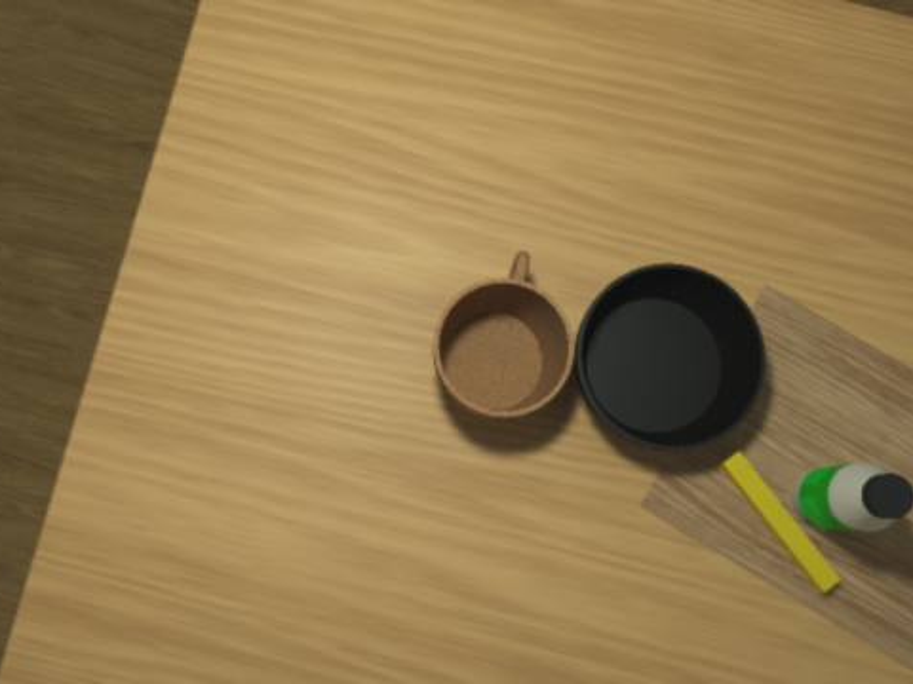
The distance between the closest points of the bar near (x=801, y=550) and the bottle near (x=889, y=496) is 0.008 m.
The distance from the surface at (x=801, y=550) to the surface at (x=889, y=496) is 0.114 m.
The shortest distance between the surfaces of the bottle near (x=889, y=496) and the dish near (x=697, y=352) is 0.070 m.
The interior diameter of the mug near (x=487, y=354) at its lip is 0.092 m.
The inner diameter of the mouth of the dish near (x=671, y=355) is 0.131 m.
